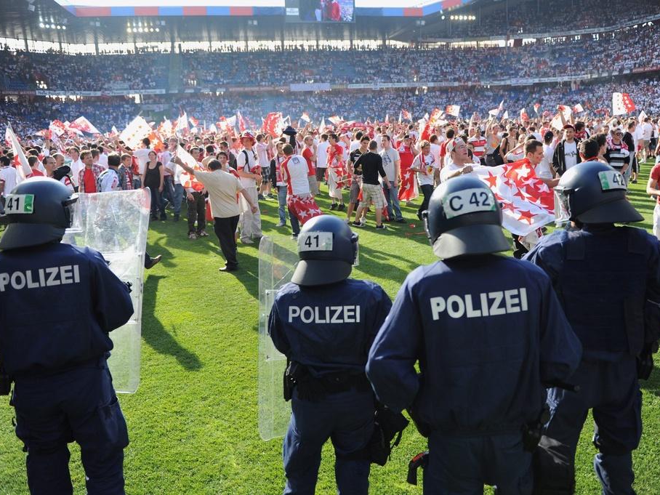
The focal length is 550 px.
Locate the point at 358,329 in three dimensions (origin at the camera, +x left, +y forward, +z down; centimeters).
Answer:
(-14, 269, 40)

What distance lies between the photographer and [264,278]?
375 centimetres

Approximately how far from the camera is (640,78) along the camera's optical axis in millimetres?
45441

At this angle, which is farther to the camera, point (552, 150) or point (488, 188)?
point (552, 150)

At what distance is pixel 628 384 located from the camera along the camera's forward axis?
294 cm

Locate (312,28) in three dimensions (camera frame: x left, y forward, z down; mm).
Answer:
(1810, 55914, -22119)

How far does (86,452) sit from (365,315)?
65.2 inches

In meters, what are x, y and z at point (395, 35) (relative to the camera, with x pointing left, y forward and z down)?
(-7.06, 59.63, -22.82)

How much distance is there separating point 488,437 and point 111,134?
25585mm

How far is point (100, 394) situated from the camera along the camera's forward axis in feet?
9.61

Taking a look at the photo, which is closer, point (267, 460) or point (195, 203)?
point (267, 460)

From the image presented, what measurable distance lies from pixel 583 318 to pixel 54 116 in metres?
50.0

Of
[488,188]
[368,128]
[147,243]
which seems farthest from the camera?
[368,128]

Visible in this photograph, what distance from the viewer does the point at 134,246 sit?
503cm

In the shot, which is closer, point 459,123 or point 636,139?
point 636,139

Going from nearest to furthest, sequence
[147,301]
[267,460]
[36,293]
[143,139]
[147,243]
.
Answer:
[36,293] < [267,460] < [147,301] < [147,243] < [143,139]

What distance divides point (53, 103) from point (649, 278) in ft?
172

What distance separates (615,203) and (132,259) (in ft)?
12.7

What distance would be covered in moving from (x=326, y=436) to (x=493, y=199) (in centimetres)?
143

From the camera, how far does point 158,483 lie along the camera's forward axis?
3742 millimetres

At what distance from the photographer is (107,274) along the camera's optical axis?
2980mm

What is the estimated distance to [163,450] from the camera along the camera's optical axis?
4.13 metres

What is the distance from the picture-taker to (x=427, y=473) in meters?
2.31
